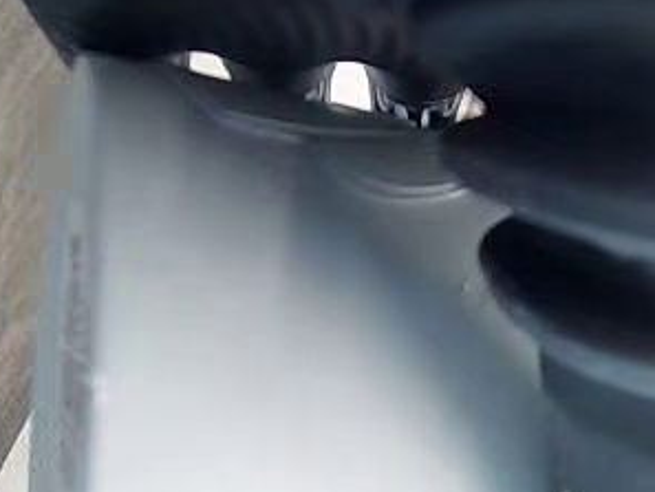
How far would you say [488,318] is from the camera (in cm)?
8.3

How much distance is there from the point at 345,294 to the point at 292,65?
31 mm

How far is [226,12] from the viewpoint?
80 millimetres

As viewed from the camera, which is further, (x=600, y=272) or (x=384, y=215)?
(x=384, y=215)

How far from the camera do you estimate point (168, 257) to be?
0.252 ft

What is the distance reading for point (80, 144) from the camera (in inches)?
3.17

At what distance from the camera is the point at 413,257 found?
0.275 ft

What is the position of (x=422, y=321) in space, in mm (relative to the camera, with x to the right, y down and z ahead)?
(12, 9, 80)

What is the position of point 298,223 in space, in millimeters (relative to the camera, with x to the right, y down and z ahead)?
(-3, -2, 83)

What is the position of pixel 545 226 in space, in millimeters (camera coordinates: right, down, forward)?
(21, -2, 63)

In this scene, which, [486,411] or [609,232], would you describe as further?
[486,411]

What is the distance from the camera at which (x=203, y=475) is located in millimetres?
68

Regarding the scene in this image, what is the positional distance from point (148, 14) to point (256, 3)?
0.01 metres

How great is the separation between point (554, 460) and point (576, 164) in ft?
0.15

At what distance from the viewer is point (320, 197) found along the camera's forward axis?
0.09 m

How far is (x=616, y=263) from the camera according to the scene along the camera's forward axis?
0.06m

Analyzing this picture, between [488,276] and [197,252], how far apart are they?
0.03m

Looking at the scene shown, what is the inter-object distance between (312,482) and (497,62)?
1.81 inches

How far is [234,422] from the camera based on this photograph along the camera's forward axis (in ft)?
0.23

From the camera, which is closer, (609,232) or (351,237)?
(609,232)
